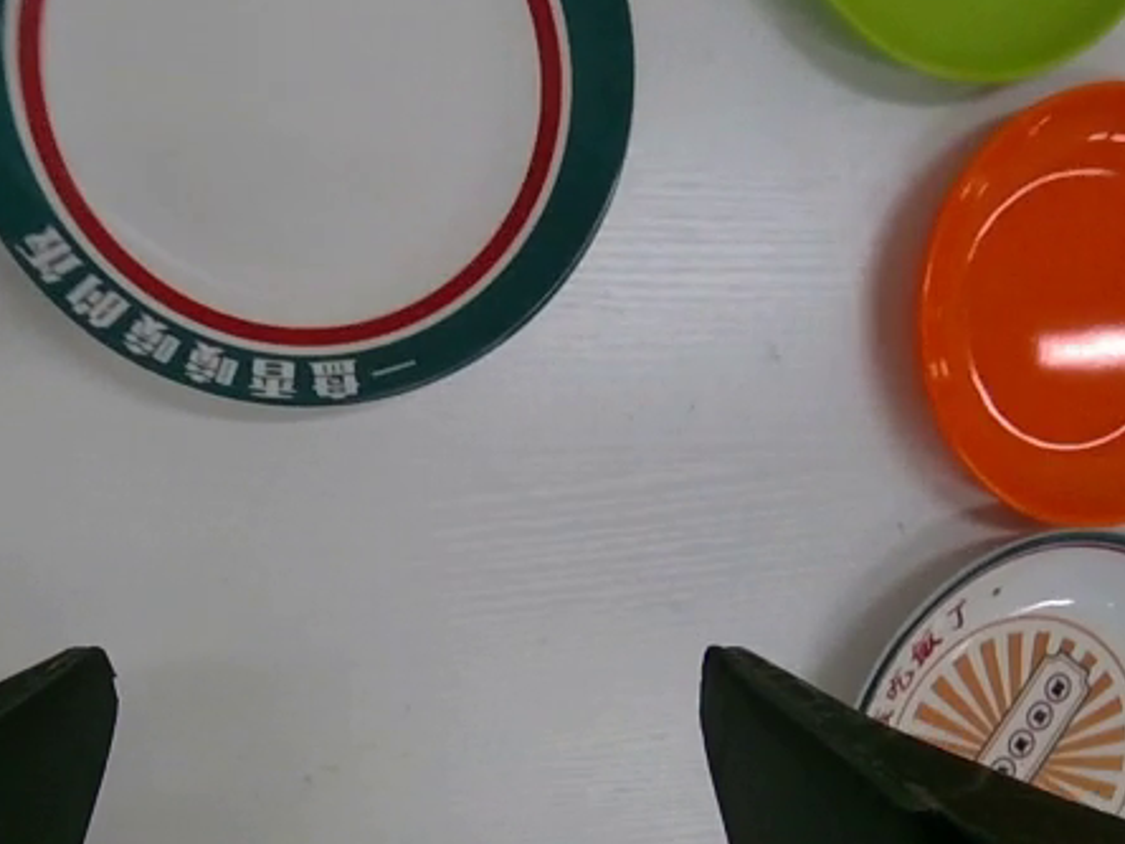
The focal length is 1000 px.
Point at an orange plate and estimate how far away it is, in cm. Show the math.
Location: (1080, 287)
Edges: (1080, 87), (1080, 523)
Size in the image = 523 - 87 = 436 px
True size ≈ 14.7 cm
Depth = focal length * true size / size in the image = 1000 * 14.7 / 436 = 33.7 cm
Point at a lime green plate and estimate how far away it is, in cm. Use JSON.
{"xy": [964, 8], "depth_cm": 32.4}
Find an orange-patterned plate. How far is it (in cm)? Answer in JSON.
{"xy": [1075, 662], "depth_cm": 37.4}
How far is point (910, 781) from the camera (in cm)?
9.0
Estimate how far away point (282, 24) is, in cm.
29.2
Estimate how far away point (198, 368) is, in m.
0.285
